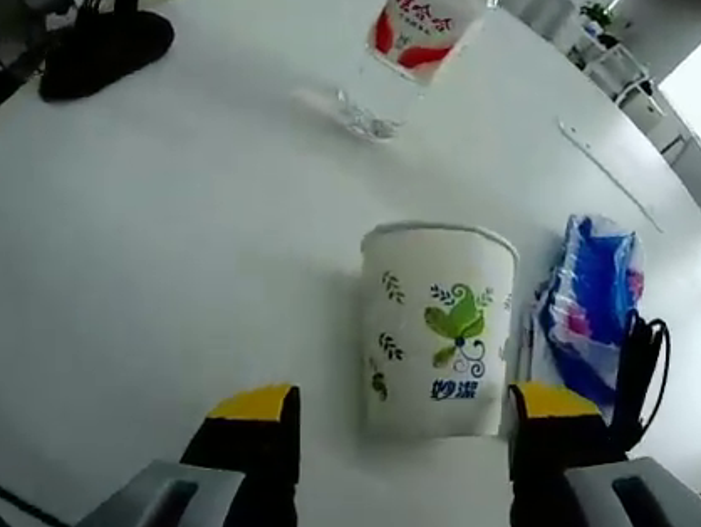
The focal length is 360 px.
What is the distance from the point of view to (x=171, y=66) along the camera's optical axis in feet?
0.64

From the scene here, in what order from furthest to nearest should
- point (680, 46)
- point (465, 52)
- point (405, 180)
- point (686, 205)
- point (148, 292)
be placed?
1. point (680, 46)
2. point (686, 205)
3. point (465, 52)
4. point (405, 180)
5. point (148, 292)

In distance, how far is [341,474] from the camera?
0.438ft

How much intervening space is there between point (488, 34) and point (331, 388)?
61.4 centimetres

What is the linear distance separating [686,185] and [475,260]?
1.70 metres

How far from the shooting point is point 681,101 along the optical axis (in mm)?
2224

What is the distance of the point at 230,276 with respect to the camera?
0.513ft

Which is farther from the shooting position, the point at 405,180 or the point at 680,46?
the point at 680,46

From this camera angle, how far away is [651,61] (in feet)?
8.81

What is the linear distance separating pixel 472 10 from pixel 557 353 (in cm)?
21.2

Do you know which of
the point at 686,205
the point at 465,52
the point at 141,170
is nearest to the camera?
the point at 141,170

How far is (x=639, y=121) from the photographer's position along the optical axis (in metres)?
2.27

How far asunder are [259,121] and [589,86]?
0.91 m

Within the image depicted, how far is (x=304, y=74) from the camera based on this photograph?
0.24 meters

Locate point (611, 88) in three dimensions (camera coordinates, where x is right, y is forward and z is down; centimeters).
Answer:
(230.4, 225.6, -156.5)

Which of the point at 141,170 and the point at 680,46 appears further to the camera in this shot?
the point at 680,46

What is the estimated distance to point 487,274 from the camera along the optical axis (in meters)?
0.13

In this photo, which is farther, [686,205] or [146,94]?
[686,205]

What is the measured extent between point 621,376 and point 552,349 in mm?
50

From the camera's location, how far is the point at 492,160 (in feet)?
0.93

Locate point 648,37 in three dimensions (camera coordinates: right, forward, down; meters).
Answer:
(3.903, 2.740, -3.019)

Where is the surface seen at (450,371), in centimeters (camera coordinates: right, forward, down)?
(3.3, 11.6, 3.8)

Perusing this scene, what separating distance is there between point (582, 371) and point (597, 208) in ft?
0.80
